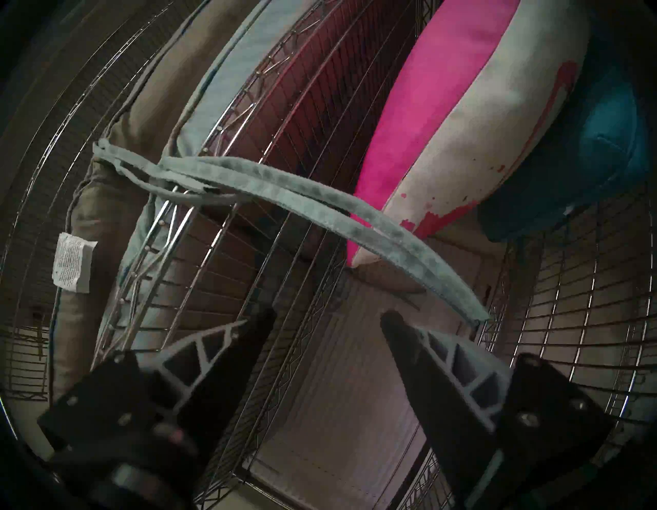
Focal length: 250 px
[request] Using depth, how far is point (308, 417) from point (324, 148) in centimetres?
[reply] Roughly 68.3 cm in a straight line.
[request] Using depth, how far is point (313, 39) from point (417, 493) in centimetres?
[reply] Roughly 75.4 cm in a straight line.
[request] Using depth, how far is point (252, 152) from point (230, 287) in centimetres?
[reply] Roughly 14.0 cm in a straight line.
[request] What depth does the camera see point (308, 417) at in centimetres?
[reply] 66.1 cm from the camera.
[request] Check whether the distance from the camera to point (417, 493) is below 90 cm.
[reply] Yes.
[request] What distance is point (230, 287) from the camera at in centimetres?
[reply] Somewhere near 26.4 cm.
[request] When you look at this picture and think about how far things are from the camera, which would you say is nearer, point (313, 39) or point (464, 237)?
[reply] That's point (313, 39).
[request] Could you estimate how far point (252, 152) is from the camera in centimetres?
[reply] Roughly 21.4 cm from the viewpoint.
